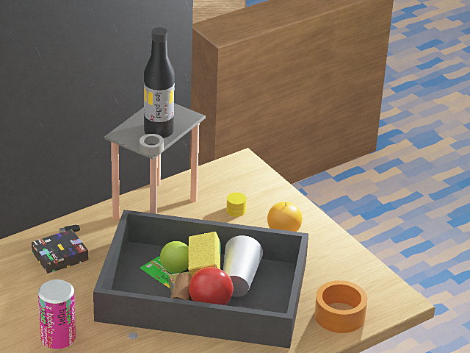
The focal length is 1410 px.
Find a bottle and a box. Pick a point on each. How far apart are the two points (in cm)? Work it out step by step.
Bottle: at (158, 87), depth ≈ 276.1 cm
Box: at (59, 251), depth ≈ 282.4 cm
Gap across the image ≈ 38.1 cm
Depth gap = 282.4 − 276.1 = 6.3 cm
Straight-line distance = √(gap across the image² + depth gap²) = √(38.1² + 6.3²) = 38.6 cm
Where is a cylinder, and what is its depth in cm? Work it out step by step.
Pixel: (236, 204)
Opposite edges: (235, 216), (237, 192)
Apparent size = √((237 − 235)² + (216 − 192)²) = 24 px
Actual size ≈ 5.2 cm
Depth = focal length × actual size ÷ apparent size = 1410 × 5.2 ÷ 24 = 305.5 cm
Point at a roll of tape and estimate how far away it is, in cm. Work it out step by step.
Pixel: (151, 148)
Opposite edges: (139, 144), (163, 144)
Apparent size = 163 − 139 = 24 px
Actual size ≈ 4.6 cm
Depth = focal length × actual size ÷ apparent size = 1410 × 4.6 ÷ 24 = 270.2 cm
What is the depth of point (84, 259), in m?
2.840
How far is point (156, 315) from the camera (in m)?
2.667
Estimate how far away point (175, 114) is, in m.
2.905
